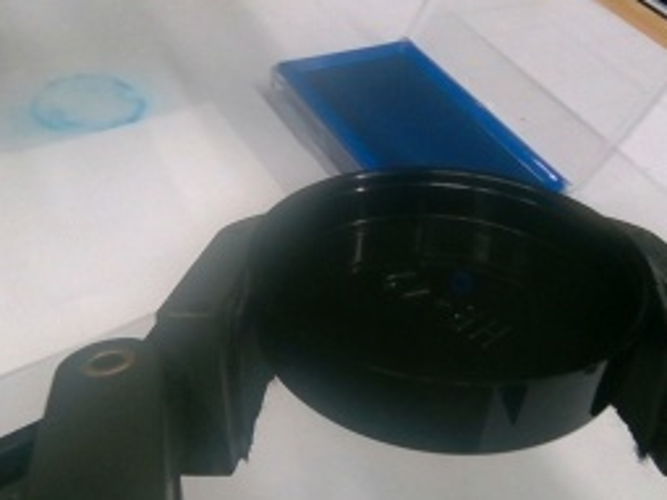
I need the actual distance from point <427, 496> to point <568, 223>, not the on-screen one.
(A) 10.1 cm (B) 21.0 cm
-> (A) 10.1 cm
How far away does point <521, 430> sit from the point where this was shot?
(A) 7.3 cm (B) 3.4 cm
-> (A) 7.3 cm
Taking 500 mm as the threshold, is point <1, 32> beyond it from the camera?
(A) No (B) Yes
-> (A) No
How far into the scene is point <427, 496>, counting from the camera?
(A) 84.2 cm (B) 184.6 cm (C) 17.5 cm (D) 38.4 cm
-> (C) 17.5 cm
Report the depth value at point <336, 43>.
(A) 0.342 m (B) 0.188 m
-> (A) 0.342 m
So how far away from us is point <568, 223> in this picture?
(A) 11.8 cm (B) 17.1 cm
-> (A) 11.8 cm
